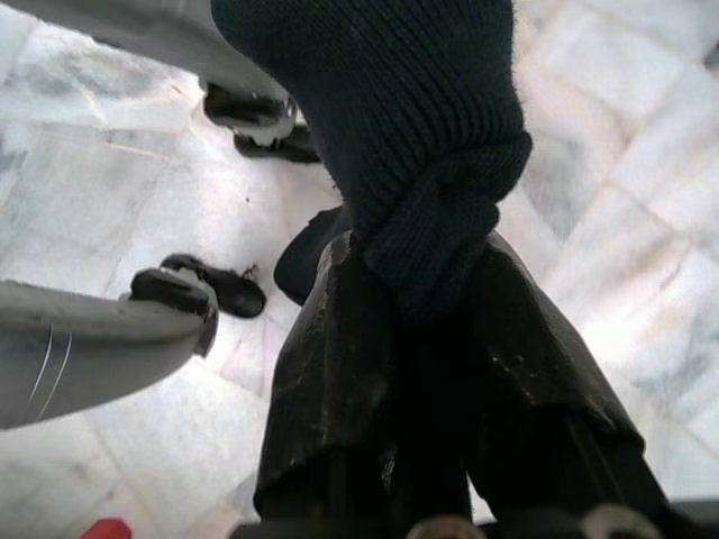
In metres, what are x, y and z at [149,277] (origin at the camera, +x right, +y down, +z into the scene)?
(-0.200, 0.015, 0.430)

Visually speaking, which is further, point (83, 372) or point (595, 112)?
point (595, 112)

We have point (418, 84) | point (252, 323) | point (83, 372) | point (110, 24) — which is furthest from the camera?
point (252, 323)

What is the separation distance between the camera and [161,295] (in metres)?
0.424

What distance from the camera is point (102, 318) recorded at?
32.4cm

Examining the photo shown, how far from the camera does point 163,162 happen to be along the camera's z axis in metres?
0.756

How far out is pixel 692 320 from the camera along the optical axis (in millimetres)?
771

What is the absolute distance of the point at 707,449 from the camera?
76.5 centimetres

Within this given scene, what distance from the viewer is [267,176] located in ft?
2.468

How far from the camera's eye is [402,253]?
61 mm

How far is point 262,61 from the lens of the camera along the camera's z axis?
0.246ft

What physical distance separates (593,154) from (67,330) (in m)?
0.803

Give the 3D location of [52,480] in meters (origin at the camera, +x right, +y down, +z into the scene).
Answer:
(-0.516, 0.366, 0.752)

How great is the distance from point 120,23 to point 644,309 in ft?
2.764

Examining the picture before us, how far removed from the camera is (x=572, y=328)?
61 mm

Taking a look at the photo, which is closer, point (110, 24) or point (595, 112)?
point (110, 24)

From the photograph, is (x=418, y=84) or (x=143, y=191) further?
(x=143, y=191)

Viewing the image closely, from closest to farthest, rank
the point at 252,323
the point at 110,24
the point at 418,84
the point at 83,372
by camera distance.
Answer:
the point at 418,84 → the point at 110,24 → the point at 83,372 → the point at 252,323

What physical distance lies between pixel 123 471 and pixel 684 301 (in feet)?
3.271

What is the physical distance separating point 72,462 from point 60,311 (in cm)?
62.2

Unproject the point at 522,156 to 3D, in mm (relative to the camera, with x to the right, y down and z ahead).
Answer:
(23, -15, 64)

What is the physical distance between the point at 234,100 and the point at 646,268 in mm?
729

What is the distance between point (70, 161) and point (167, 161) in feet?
0.556
